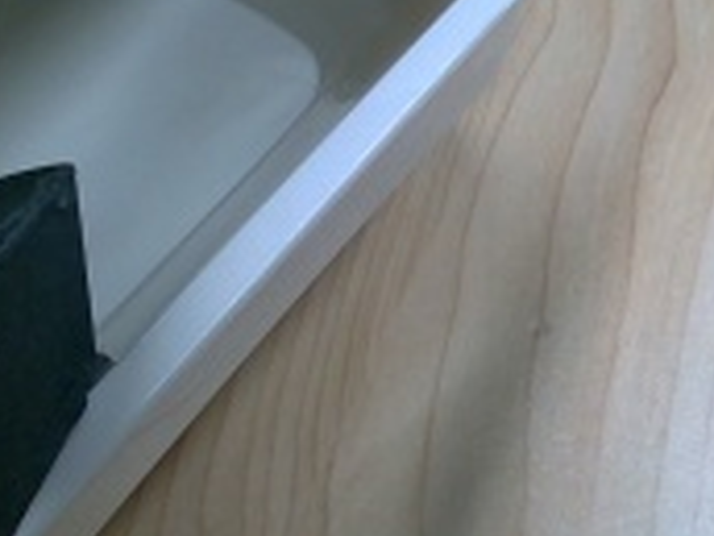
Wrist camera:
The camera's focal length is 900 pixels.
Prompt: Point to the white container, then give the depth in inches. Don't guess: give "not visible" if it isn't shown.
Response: (163, 56), 7.4 inches

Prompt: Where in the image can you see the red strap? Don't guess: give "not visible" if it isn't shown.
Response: not visible

